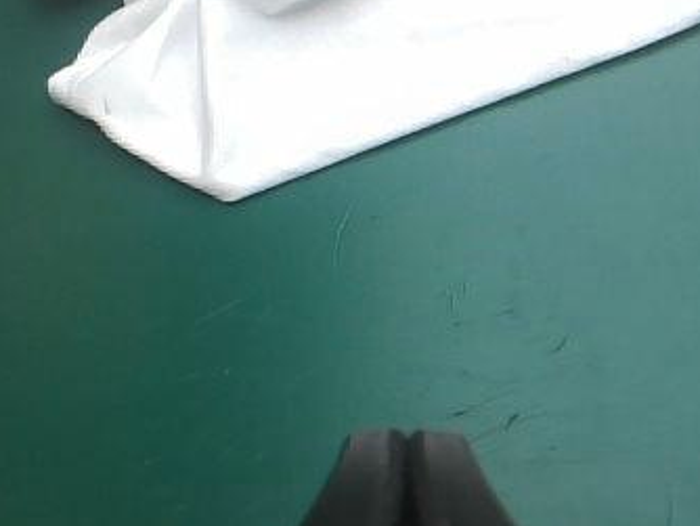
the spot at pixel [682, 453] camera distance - 346 millimetres.
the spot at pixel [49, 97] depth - 477 millimetres.
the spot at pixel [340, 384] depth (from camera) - 385 millimetres.
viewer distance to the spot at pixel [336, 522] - 96 millimetres.
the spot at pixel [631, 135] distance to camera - 402 millimetres.
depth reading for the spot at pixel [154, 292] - 419 millimetres.
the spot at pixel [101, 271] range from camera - 428 millimetres.
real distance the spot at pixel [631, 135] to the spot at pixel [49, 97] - 260 millimetres.
